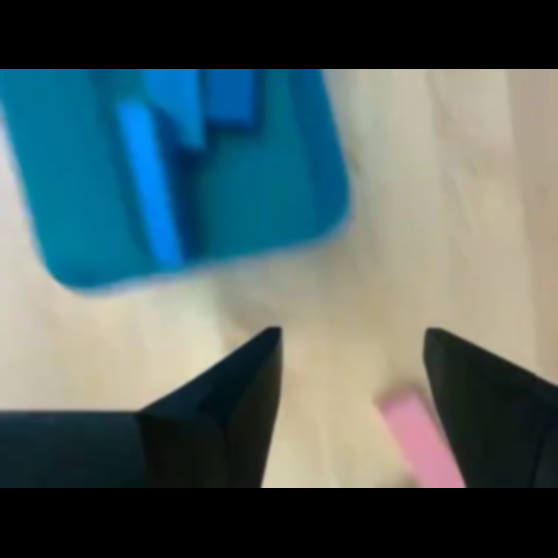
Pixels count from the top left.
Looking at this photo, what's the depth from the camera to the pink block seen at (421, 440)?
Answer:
21.9cm.
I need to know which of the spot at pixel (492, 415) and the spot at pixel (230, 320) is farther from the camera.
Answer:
The spot at pixel (230, 320).
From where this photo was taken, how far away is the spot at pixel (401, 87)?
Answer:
21.3cm.
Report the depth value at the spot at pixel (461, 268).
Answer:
21.8cm.
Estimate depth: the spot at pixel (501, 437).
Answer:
6.4cm.
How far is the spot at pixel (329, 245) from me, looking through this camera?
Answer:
21.9cm.
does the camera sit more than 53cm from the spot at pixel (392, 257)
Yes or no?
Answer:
No.
